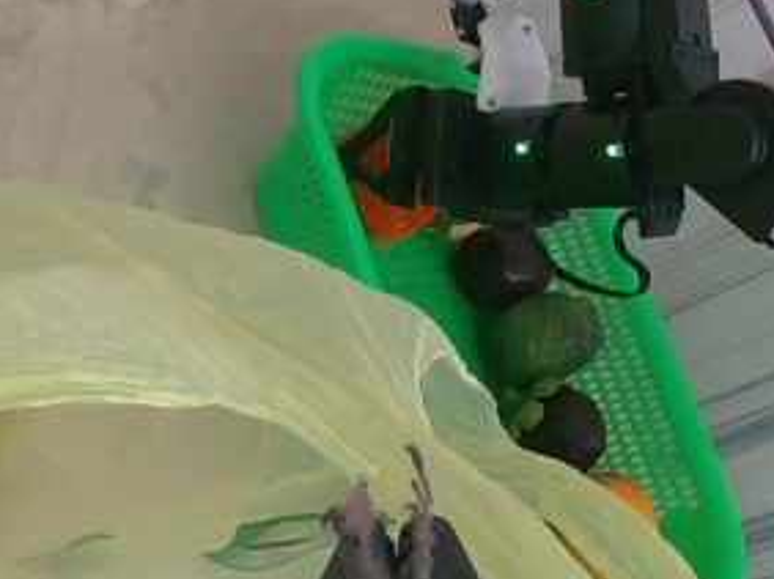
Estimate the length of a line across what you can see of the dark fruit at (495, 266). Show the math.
Real size ≈ 6.2 cm
Endpoints: (456, 283), (542, 247)
Size in pixels = sqrt((542 - 456)^2 + (283 - 247)^2) = 93 px
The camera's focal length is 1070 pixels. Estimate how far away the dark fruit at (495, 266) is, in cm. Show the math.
Distance = focal length * real size / size in pixels = 1070 * 6.2 / 93 = 71.3 cm
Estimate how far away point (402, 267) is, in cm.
70.3
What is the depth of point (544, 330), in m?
0.677
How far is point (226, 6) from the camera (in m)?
0.709
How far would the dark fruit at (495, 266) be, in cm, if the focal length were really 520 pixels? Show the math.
Distance = focal length * real size / size in pixels = 520 * 6.2 / 93 = 34.7 cm
